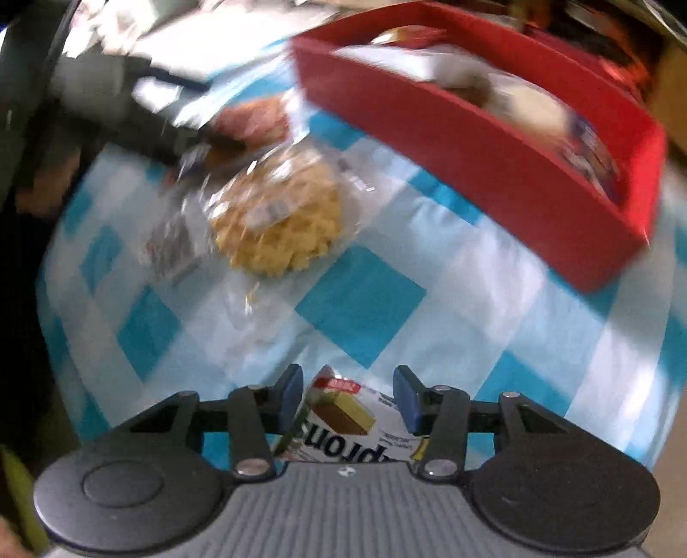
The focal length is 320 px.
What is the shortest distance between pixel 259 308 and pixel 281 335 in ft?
0.074

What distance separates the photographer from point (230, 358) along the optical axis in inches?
6.91

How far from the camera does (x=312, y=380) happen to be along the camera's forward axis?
6.19 inches

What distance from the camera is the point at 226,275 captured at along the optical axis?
193 millimetres

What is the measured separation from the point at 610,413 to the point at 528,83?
223 millimetres

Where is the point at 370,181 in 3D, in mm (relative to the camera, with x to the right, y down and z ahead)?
(16, -79, 205)

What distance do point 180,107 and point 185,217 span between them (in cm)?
18.4

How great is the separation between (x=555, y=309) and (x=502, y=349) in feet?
0.146

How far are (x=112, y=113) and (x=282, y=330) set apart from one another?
15.1cm

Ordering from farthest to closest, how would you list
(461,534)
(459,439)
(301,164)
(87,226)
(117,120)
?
(87,226), (301,164), (117,120), (459,439), (461,534)

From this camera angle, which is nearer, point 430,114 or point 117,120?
point 117,120

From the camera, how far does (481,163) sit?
6.36 inches

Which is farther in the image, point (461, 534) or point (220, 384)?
point (220, 384)

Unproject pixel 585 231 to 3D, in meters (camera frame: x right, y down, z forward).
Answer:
(0.124, -0.035, 0.130)

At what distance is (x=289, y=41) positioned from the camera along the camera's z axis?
0.633 feet

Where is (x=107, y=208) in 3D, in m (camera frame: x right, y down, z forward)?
(-0.234, -0.089, 0.241)

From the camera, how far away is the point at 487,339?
0.527ft

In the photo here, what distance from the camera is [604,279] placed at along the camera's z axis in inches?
5.43

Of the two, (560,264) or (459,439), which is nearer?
(459,439)

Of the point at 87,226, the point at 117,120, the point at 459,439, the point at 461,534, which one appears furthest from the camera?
the point at 87,226

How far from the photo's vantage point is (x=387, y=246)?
0.613ft

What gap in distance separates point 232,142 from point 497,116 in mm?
171

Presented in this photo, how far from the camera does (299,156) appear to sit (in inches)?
7.18
